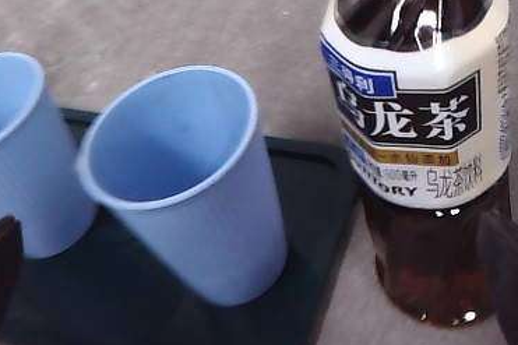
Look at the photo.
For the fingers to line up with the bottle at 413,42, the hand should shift 5 cm right.
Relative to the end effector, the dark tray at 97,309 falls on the left.
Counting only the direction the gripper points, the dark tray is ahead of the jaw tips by 17 cm.
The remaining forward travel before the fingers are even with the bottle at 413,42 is 7 cm.
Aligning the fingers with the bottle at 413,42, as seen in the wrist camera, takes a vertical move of 2 cm up.
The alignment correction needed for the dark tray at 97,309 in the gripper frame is 8 cm left and 17 cm down.
